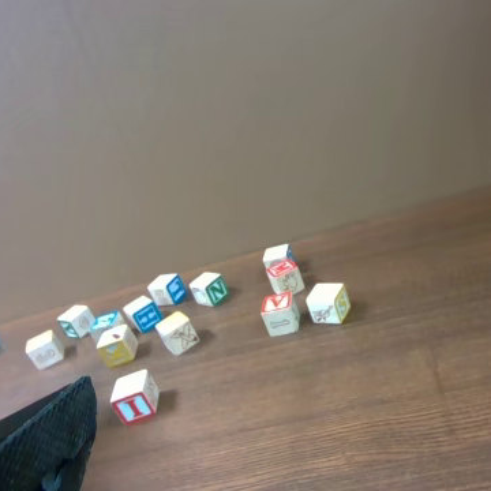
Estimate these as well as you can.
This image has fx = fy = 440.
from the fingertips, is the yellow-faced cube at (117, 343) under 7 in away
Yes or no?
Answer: no
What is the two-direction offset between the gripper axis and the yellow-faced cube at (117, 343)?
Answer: 8.2 in left, 8.8 in down
